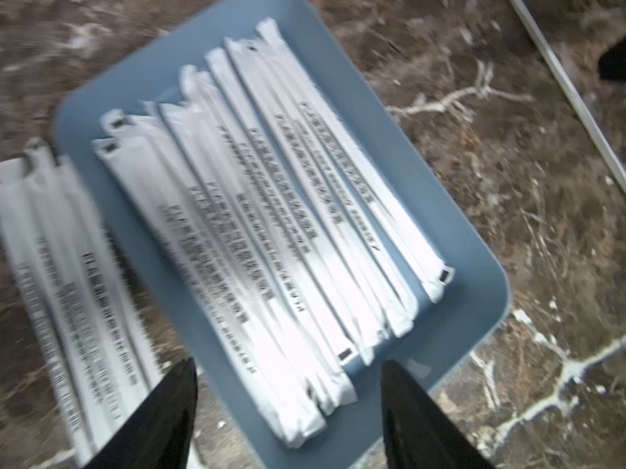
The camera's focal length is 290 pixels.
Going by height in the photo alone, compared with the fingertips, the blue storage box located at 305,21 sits higher.
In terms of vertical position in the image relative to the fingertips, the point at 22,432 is further down.
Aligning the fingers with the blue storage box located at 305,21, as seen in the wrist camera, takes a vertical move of 104 mm up.
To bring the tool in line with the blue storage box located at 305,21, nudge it right.
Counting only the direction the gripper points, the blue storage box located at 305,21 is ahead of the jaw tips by 183 mm.
